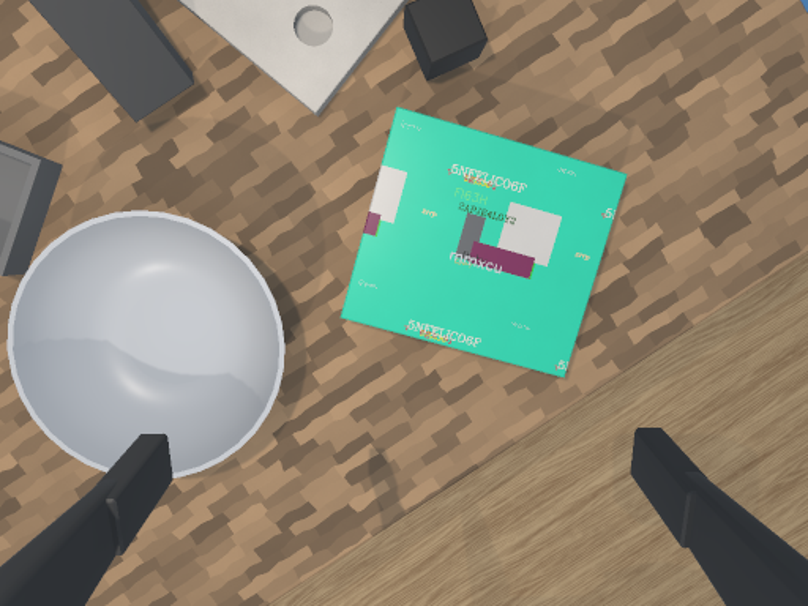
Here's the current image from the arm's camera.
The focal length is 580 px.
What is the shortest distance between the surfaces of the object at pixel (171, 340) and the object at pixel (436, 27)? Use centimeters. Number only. 14.7
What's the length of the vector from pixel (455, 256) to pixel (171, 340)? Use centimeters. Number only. 18.5
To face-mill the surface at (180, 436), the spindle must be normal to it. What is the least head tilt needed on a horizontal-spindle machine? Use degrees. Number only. 41
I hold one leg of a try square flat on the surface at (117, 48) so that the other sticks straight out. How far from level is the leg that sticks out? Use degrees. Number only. 56
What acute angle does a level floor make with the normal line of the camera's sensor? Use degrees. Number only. 83
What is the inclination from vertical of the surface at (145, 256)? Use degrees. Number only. 50
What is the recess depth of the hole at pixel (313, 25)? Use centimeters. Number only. 0.8
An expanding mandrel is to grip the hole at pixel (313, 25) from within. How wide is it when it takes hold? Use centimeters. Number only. 2.3
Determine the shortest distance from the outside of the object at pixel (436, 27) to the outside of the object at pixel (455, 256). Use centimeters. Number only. 2.5
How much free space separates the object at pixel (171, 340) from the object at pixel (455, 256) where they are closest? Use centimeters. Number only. 3.5
